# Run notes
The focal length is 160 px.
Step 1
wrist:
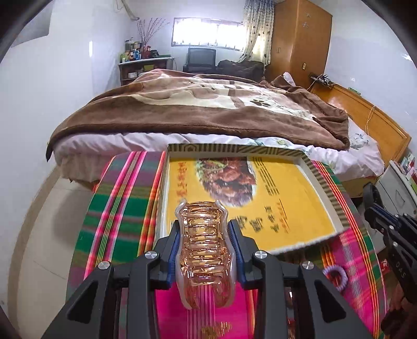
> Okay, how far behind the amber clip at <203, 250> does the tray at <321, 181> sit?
19.2 centimetres
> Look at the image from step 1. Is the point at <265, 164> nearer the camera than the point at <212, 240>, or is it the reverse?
The point at <212, 240>
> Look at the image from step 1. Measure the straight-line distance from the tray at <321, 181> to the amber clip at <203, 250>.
32.2 centimetres
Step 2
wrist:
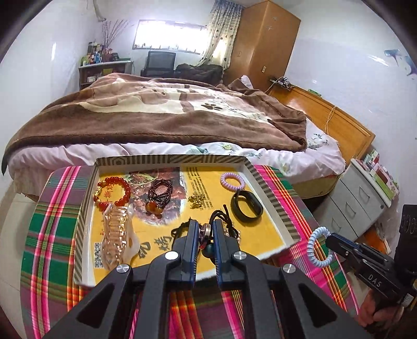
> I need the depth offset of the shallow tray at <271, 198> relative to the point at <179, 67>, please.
-151.2 centimetres
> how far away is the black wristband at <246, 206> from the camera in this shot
29.5 centimetres
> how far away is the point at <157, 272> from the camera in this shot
6.3 centimetres
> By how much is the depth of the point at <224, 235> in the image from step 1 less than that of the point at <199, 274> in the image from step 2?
8.4 centimetres
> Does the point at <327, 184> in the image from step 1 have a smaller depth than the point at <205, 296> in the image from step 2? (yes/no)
No
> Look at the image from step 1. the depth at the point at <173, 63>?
190.0 centimetres
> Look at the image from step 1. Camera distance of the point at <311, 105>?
109.2 centimetres
